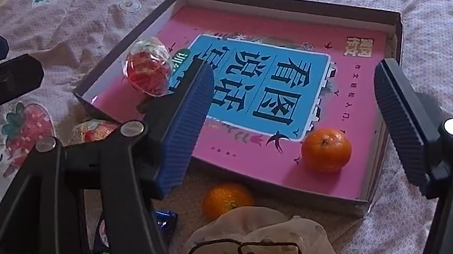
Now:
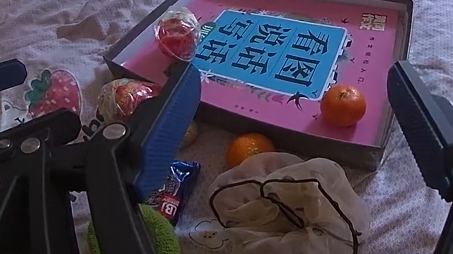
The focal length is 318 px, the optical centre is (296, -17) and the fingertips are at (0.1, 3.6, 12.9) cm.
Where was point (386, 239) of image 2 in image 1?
out of view
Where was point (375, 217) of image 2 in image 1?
out of view
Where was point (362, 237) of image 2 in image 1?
out of view
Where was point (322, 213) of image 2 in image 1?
out of view
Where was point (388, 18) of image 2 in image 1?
[375, 41]
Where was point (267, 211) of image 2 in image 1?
out of view
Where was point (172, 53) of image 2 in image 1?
[143, 89]
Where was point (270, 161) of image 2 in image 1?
[248, 217]
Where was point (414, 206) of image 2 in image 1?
out of view
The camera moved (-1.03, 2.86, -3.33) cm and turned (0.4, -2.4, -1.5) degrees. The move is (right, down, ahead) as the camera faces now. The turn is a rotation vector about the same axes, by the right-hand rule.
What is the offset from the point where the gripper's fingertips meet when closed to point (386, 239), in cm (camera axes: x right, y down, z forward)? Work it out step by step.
Same point in image 1: out of view, so can't triangulate
Depth ~ 16.0 cm
Right of the camera ~ 6.3 cm
Down from the camera ~ 17.9 cm
From the fingertips = (right, down, depth) - fingertips = (6.3, 17.9, 16.0) - (0.1, 3.6, 12.9) = (6.2, 14.3, 3.1) cm
Would the fingertips close on that exact spot? no
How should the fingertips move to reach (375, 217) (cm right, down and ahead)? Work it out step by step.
Same point in image 1: out of view, so can't triangulate
Depth ~ 17.7 cm
Right of the camera ~ 5.7 cm
Down from the camera ~ 16.8 cm
From the fingertips = (right, down, depth) - fingertips = (5.7, 16.8, 17.7) - (0.1, 3.6, 12.9) = (5.6, 13.2, 4.8) cm
Would the fingertips close on that exact spot? no
